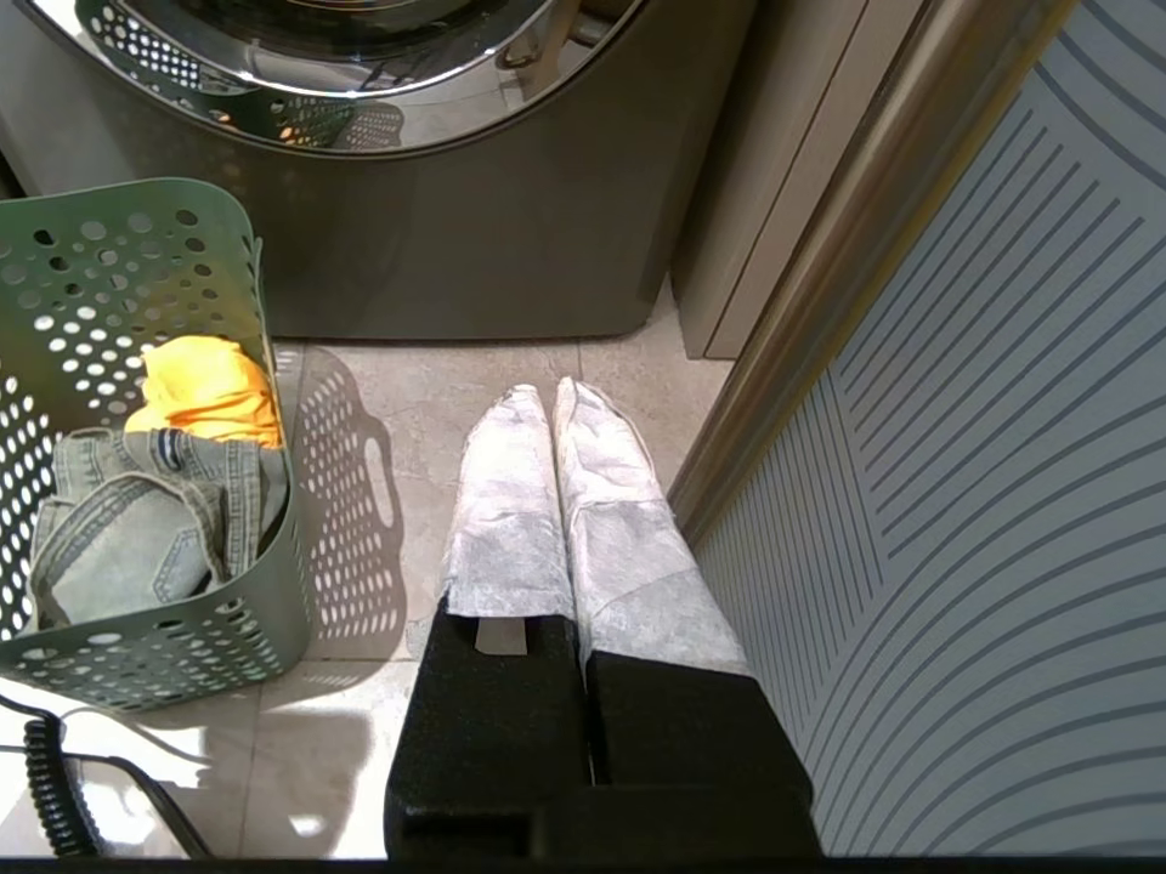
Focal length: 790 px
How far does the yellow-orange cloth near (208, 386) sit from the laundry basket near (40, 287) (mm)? ~168 mm
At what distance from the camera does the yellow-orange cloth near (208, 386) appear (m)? ~0.757 m
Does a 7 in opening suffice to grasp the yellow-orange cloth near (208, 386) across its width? yes
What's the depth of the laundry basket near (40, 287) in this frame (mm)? ~698 mm
